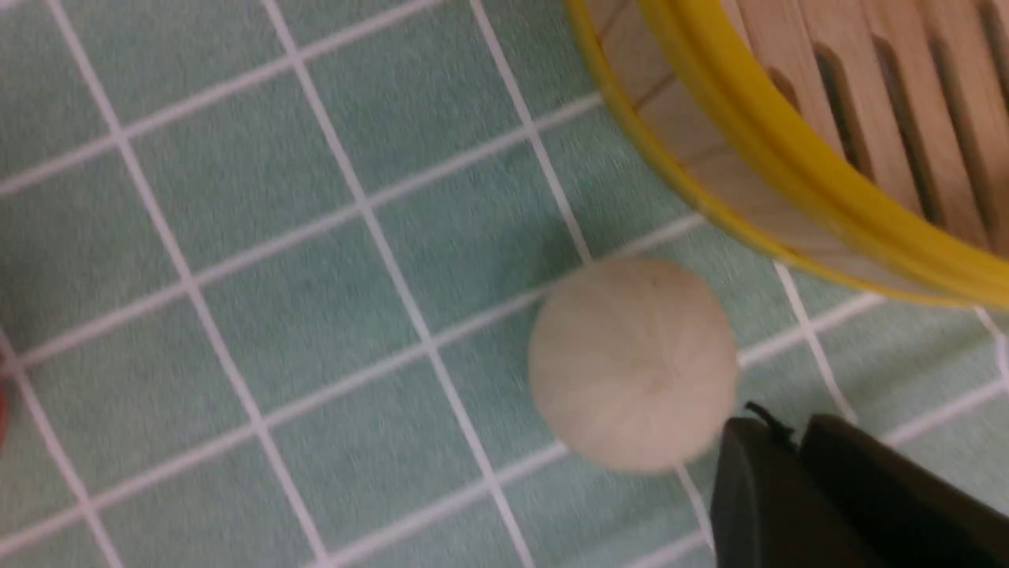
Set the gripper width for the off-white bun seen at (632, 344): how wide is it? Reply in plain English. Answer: Roughly 4.9 centimeters.
